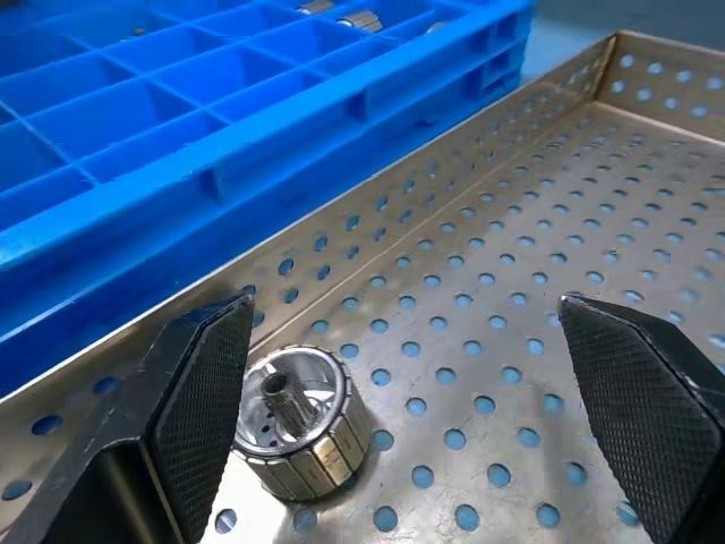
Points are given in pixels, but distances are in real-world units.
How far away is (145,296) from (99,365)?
2.9 centimetres

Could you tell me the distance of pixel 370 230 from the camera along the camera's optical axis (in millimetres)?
170

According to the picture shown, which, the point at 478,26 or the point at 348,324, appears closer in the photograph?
the point at 348,324

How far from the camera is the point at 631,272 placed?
17.5 cm

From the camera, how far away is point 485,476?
0.124 m

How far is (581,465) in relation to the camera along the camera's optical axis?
125 millimetres

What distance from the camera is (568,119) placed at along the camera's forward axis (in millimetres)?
254

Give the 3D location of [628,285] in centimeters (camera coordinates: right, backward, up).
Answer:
(10.7, -17.0, -0.5)

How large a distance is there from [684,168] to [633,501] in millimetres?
209

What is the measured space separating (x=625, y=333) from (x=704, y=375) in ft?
0.050

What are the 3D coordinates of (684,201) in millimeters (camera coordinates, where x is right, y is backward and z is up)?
(154, -203, 32)

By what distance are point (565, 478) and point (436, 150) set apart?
120 millimetres

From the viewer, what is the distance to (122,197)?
114mm

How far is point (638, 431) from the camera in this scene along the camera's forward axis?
0.075 m

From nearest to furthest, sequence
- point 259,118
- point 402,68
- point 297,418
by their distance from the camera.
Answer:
point 297,418 < point 259,118 < point 402,68

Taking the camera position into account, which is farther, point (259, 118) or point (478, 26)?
point (478, 26)

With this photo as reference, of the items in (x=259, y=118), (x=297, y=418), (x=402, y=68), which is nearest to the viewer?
(x=297, y=418)

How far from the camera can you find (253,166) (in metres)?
0.146

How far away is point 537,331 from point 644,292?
49 millimetres

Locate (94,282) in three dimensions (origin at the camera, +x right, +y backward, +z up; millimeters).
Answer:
(-69, -118, -3)

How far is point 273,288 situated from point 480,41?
0.544 feet

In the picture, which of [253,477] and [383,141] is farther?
[383,141]

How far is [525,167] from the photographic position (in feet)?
0.734
